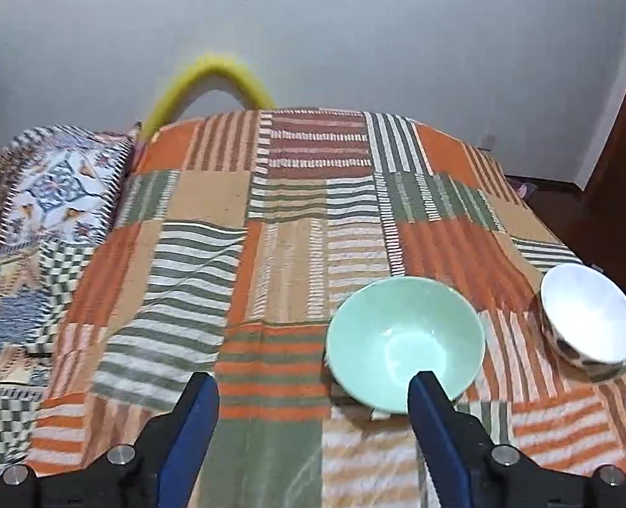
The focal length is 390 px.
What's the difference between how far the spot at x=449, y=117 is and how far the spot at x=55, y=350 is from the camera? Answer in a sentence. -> From the viewpoint, the spot at x=449, y=117 is farther than the spot at x=55, y=350 by approximately 120.5 cm.
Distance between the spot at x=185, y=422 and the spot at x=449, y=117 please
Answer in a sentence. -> The segment joining the spot at x=185, y=422 and the spot at x=449, y=117 has a length of 175.2 cm.
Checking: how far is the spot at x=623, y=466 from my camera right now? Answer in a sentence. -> Relative to the camera, the spot at x=623, y=466 sits at a depth of 23.7 cm.
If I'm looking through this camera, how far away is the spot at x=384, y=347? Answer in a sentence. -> From the viewpoint of this photo, the spot at x=384, y=347 is 37.6 cm away.
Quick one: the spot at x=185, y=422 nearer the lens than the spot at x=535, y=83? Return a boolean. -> true
